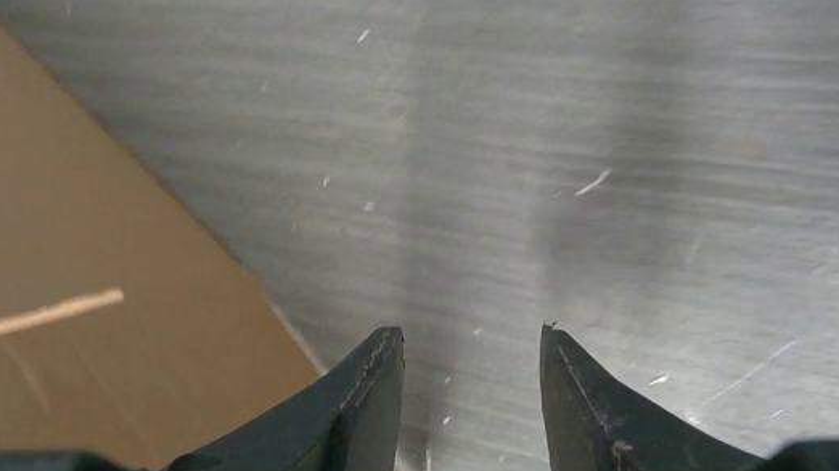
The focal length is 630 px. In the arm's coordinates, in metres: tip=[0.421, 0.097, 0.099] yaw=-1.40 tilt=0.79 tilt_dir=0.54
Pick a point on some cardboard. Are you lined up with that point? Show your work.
Cardboard: at (127, 343)
Spot straight below the gripper: (549, 278)
Offset right in the image ≈ -0.128 m
Offset up in the image ≈ -0.019 m
Image right, in the arm's axes = (cos(yaw), sin(yaw)) = (cos(-1.40), sin(-1.40)) = (0.170, -0.985)
Image up, in the arm's axes = (-sin(yaw), cos(yaw)) = (0.985, 0.170)
Move = offset right × image right + offset up × image up = -0.128 × (0.170, -0.985) + (-0.019) × (0.985, 0.170) = (-0.040, 0.123) m
Target = tip + move = (0.421, 0.097) + (-0.040, 0.123) = (0.381, 0.220) m
Length of the move = √((-0.040)² + 0.123²) = 0.129 m
Lined up (within 0.02 m)? 0.129 ≥ 0.02, so no
